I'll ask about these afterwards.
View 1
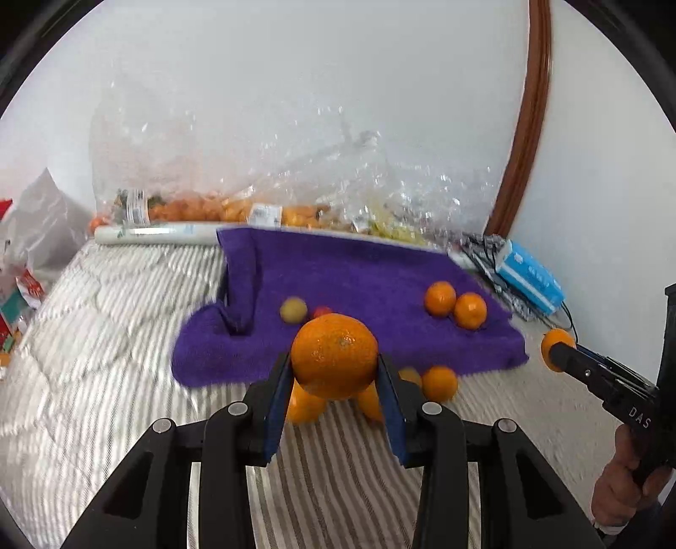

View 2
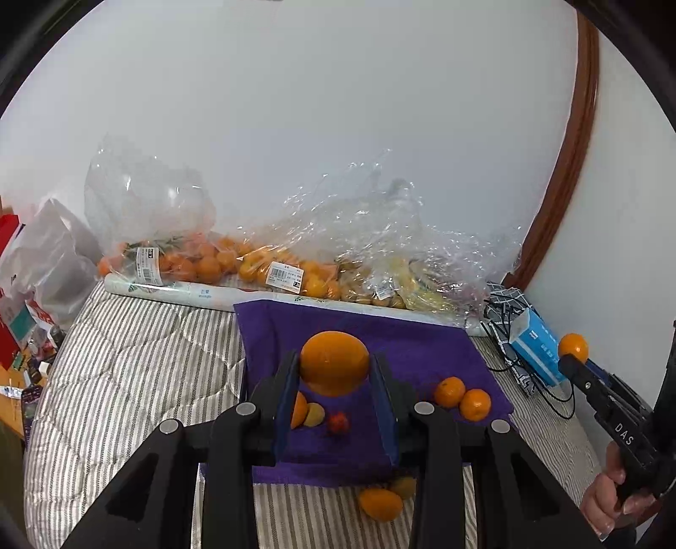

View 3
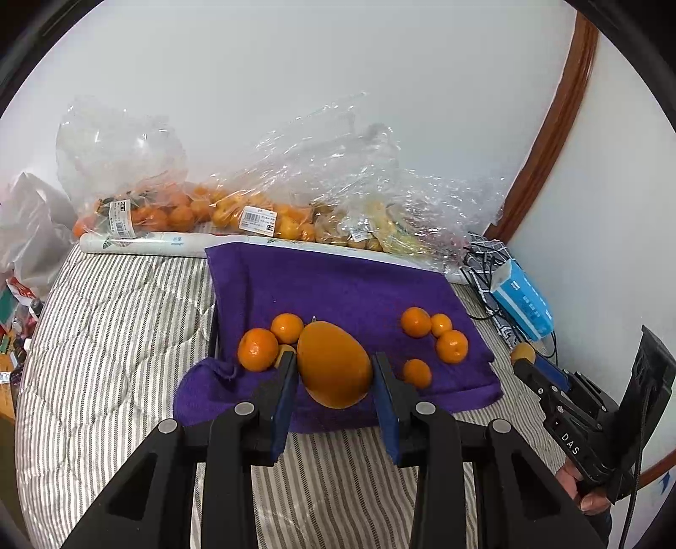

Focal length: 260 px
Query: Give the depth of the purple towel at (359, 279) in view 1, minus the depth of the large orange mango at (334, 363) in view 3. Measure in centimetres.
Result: 23.3 centimetres.
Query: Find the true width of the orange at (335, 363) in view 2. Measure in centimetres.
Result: 3.2 centimetres.
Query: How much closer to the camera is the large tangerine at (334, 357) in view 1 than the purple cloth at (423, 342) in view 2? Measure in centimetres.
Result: 27.2 centimetres.
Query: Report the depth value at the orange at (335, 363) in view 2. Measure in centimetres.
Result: 11.1 centimetres.
